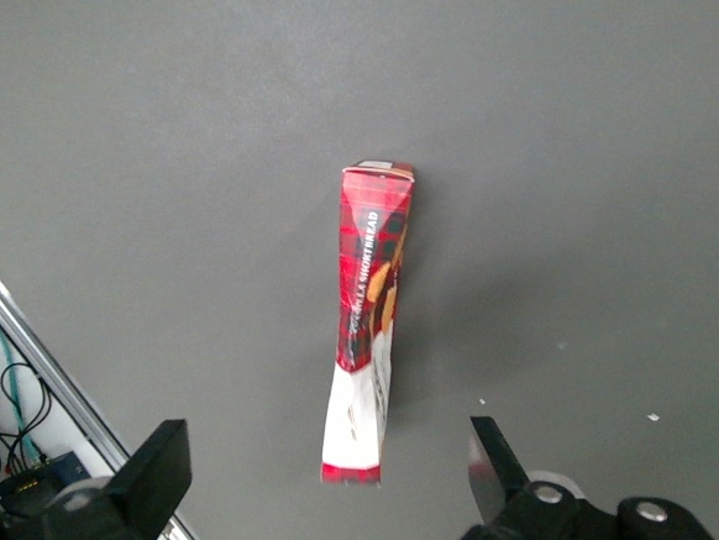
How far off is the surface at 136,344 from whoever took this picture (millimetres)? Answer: 423 millimetres
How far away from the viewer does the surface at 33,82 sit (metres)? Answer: 0.369 metres
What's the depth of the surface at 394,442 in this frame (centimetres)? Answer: 43.8 centimetres
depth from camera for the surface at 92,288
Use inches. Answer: 16.2 inches
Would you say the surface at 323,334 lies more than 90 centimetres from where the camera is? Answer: nope
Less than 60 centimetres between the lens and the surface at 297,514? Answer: yep
